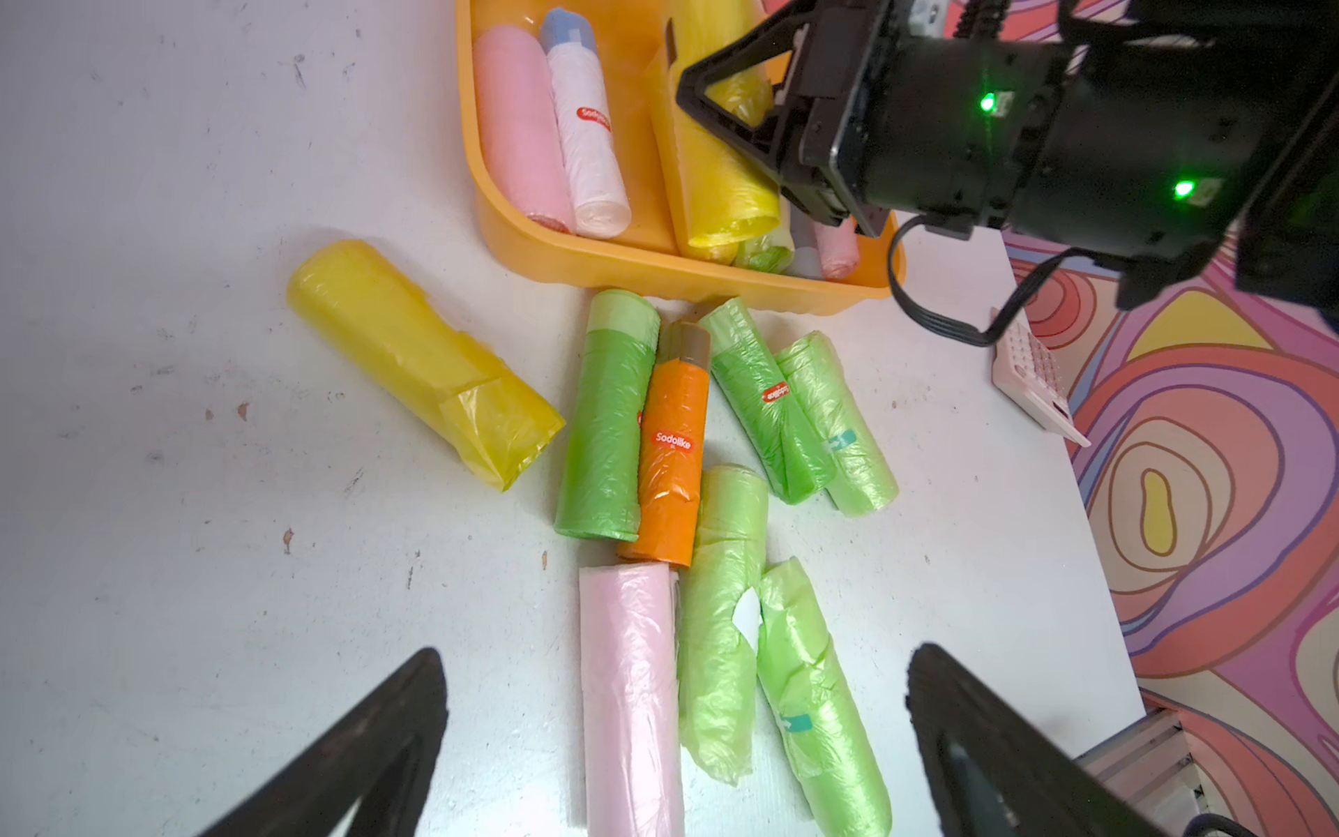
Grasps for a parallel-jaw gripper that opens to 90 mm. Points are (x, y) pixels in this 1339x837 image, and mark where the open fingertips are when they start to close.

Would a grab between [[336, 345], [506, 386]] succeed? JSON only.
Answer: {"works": false, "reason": "too_narrow"}

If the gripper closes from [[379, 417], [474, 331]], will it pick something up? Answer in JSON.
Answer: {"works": true}

